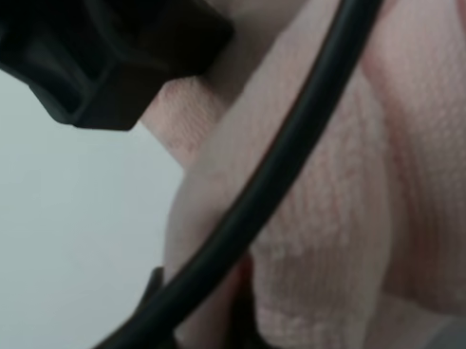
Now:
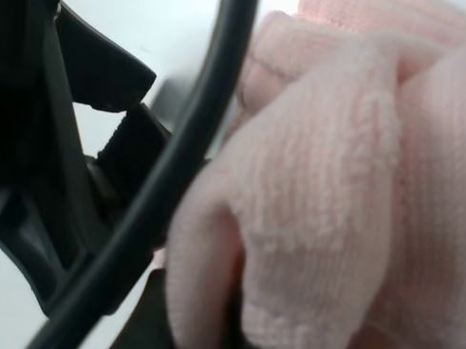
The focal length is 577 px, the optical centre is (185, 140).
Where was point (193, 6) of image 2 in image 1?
out of view
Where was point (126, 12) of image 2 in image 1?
out of view
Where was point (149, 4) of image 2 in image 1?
out of view
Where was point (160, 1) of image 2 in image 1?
out of view
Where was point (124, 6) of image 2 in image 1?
out of view
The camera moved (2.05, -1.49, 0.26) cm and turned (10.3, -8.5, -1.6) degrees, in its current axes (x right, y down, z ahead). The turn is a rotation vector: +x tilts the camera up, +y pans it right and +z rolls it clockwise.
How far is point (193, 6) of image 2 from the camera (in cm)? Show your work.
Match in image 1: out of view, so can't triangulate
Depth by eye ≈ 22.2 cm
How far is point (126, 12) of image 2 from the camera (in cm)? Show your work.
Match in image 1: out of view, so can't triangulate
Depth by eye ≈ 25.3 cm
